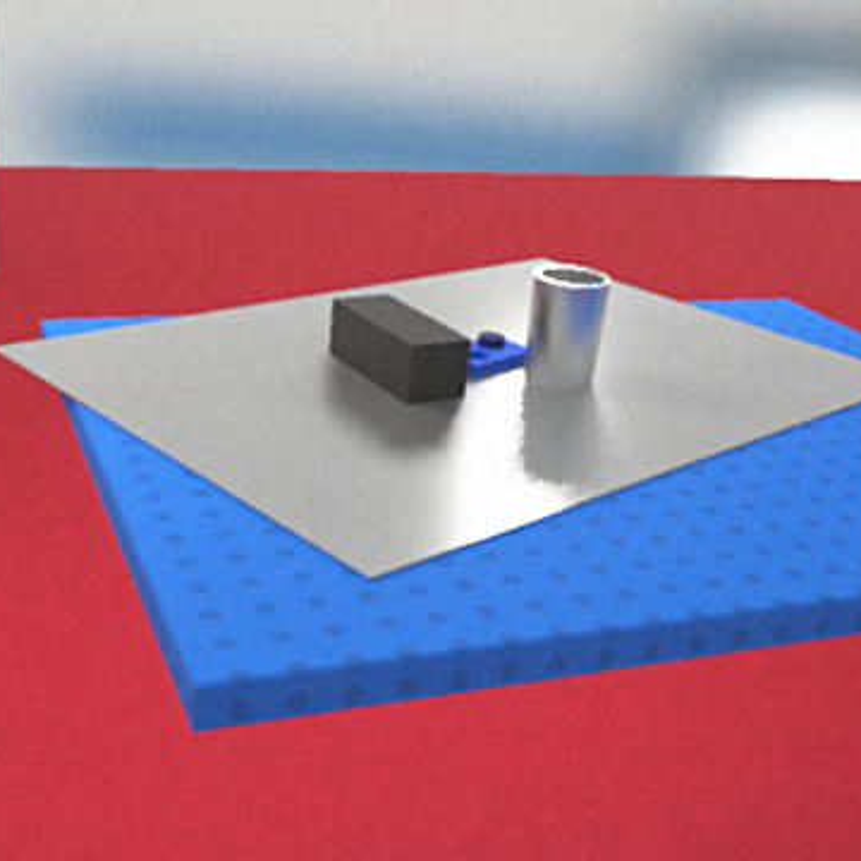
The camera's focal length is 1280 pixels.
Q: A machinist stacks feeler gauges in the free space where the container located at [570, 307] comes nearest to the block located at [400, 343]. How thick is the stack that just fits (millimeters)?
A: approximately 69 millimetres
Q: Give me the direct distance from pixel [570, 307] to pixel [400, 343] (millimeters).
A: approximately 138 millimetres
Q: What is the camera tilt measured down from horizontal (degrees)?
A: approximately 22°
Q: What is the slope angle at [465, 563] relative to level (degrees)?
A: approximately 1°
